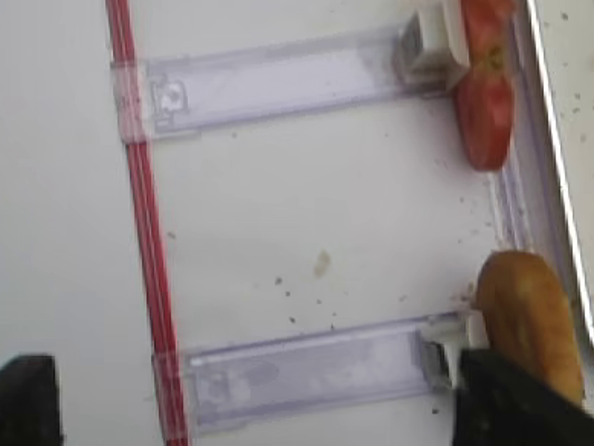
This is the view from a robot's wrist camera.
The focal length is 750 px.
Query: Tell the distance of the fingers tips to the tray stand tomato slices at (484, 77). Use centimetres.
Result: about 22.0 centimetres
